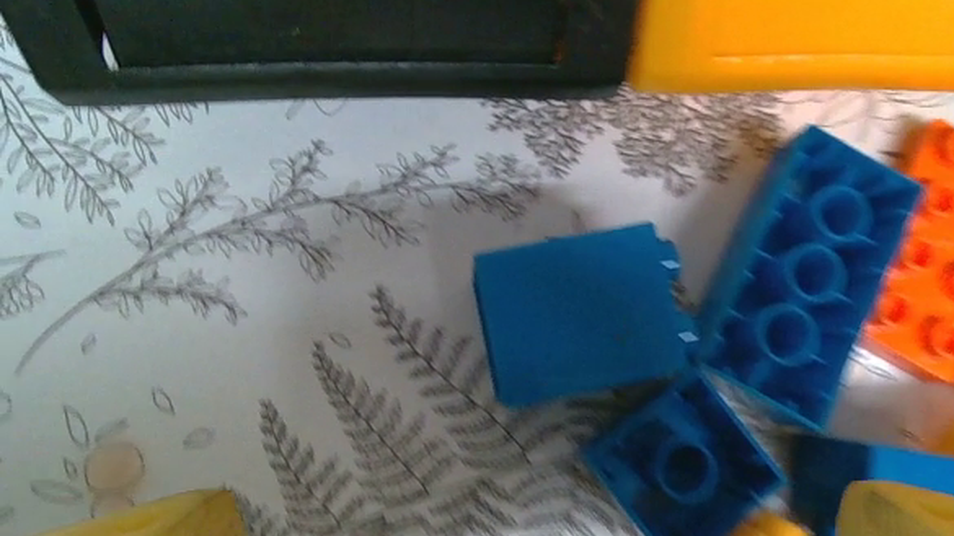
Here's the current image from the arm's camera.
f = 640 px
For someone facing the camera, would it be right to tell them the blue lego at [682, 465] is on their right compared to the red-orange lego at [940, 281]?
Yes.
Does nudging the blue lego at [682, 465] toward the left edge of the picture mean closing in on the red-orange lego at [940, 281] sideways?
No.
